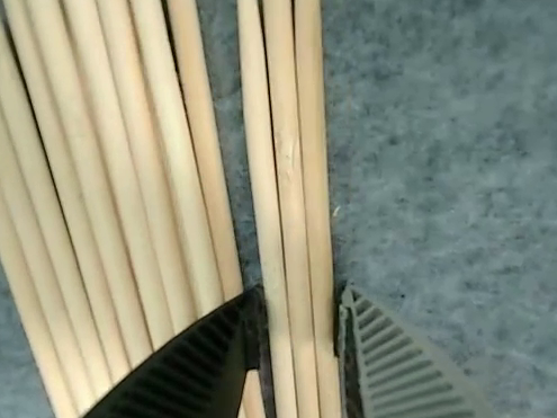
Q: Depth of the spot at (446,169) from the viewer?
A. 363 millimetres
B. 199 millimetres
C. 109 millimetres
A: C.
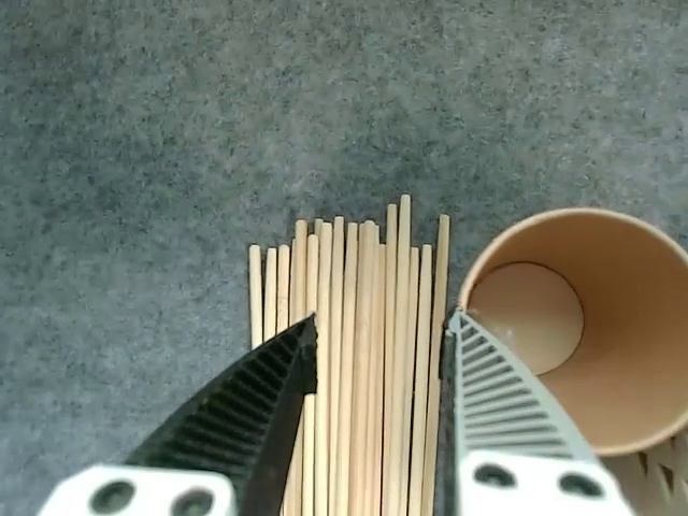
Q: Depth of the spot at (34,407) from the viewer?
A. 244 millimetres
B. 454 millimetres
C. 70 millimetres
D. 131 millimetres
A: A.
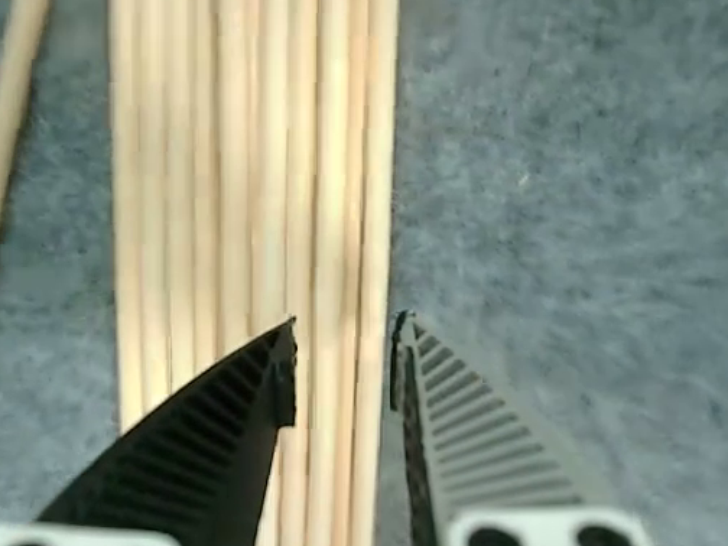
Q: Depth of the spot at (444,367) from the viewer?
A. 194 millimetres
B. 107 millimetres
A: B.
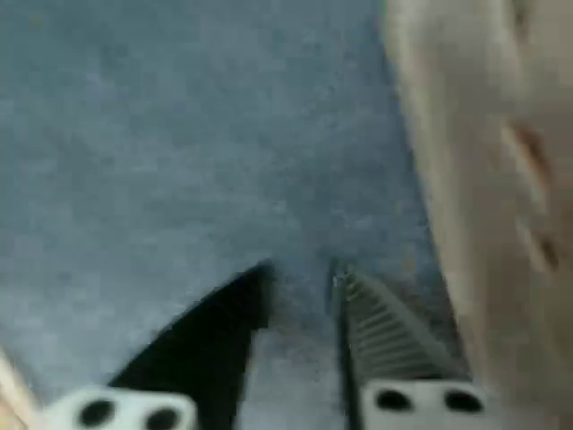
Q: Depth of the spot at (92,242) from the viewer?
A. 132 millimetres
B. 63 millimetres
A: A.
